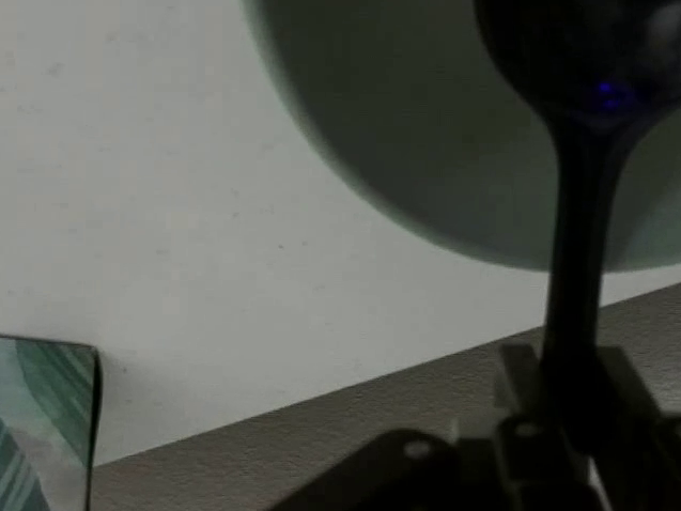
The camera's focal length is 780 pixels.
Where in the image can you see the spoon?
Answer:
[592, 152]
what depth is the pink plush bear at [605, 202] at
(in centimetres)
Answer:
I'd need a view that shows the pink plush bear, and this one doesn't.
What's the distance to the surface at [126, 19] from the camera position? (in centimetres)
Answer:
19.3 cm
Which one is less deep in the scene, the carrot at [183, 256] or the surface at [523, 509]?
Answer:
I can't find the carrot in this picture.
